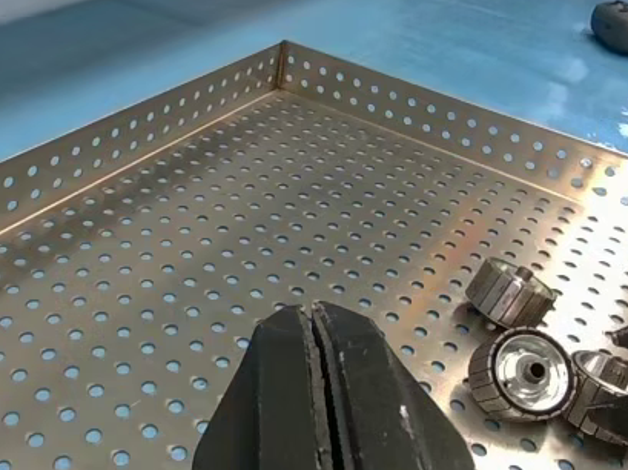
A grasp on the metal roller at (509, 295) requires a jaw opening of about 4 centimetres.
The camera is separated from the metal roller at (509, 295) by 28 centimetres.
